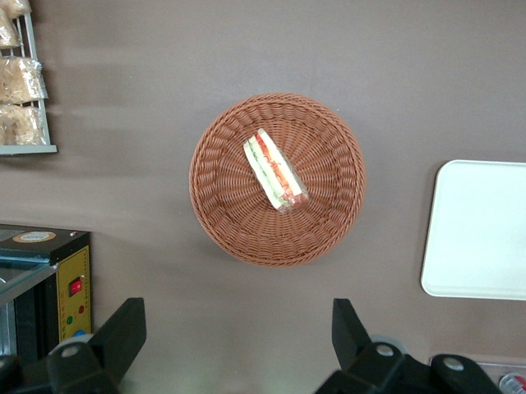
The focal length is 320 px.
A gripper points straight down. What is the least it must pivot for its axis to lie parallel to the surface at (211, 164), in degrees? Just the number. 35
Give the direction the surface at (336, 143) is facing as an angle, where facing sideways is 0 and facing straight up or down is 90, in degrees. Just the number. 29
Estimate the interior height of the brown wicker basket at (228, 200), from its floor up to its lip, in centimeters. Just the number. 4.6
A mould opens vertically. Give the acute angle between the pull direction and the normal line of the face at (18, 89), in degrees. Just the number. 5
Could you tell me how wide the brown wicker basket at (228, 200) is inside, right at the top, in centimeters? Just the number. 27.4
